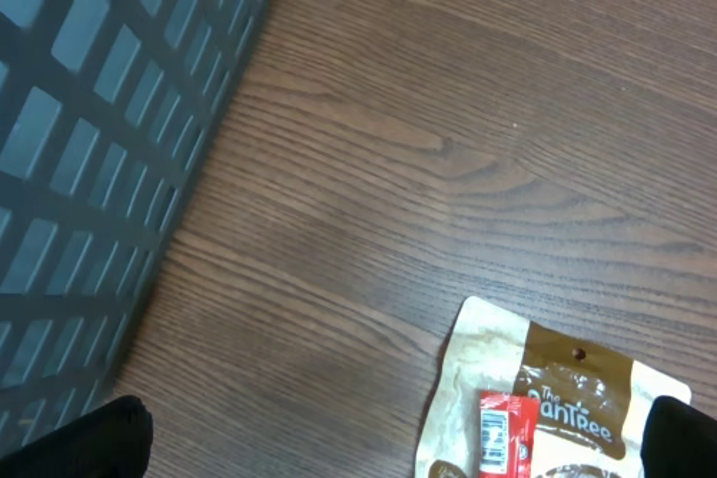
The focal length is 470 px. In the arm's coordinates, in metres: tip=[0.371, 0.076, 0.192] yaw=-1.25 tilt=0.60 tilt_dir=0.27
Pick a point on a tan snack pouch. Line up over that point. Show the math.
Tan snack pouch: at (596, 388)
Spot straight below the gripper: (374, 358)
Error right in the image: about 0.133 m
Error up in the image: about -0.016 m
Image right, in the arm's axes = (cos(yaw), sin(yaw)) = (cos(-1.25), sin(-1.25)) = (0.315, -0.949)
Image up, in the arm's axes = (-sin(yaw), cos(yaw)) = (0.949, 0.315)
Move = error right * image right + error up * image up = 0.133 * (0.315, -0.949) + (-0.016) * (0.949, 0.315) = (0.027, -0.131) m
Goal = tip + move = (0.371, 0.076) + (0.027, -0.131) = (0.398, -0.055) m
Distance to move = sqrt(0.027^2 + (-0.131)^2) = 0.134 m
Lined up to begin with (within 0.02 m)? 0.134 >= 0.02, so no
